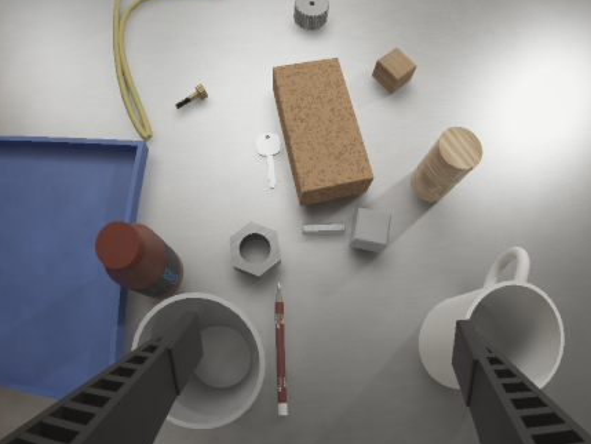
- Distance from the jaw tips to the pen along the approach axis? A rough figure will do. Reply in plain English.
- 173 mm in the pointing direction.
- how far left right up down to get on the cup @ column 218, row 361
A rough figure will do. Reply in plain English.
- 100 mm left and 113 mm down, roughly.
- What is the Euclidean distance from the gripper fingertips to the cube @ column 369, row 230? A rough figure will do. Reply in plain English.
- approx 216 mm
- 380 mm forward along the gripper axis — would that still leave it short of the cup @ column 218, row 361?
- No
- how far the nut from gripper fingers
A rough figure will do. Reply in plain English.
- I'd put it at 222 mm.
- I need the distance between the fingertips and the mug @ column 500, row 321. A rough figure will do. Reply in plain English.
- Estimated at 272 mm.
